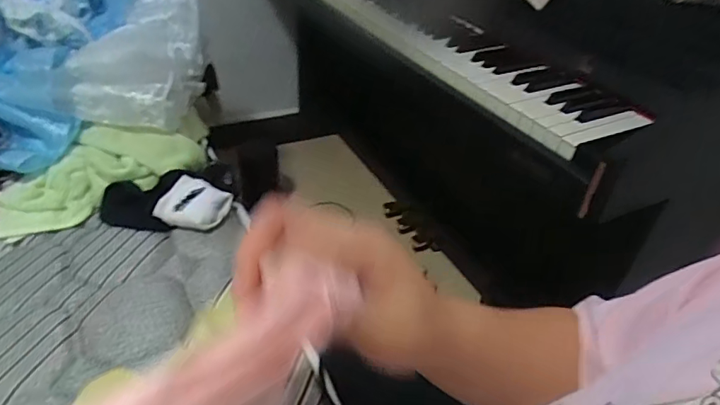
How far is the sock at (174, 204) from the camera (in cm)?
68.0
